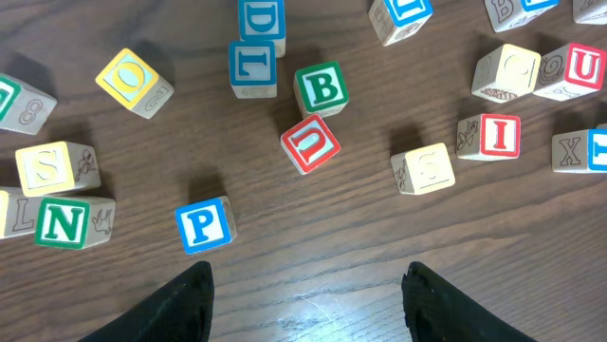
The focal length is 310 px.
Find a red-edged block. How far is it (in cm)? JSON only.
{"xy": [308, 142], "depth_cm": 20.3}
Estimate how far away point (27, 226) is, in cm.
19.9
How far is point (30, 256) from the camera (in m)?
0.21
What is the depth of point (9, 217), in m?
0.19
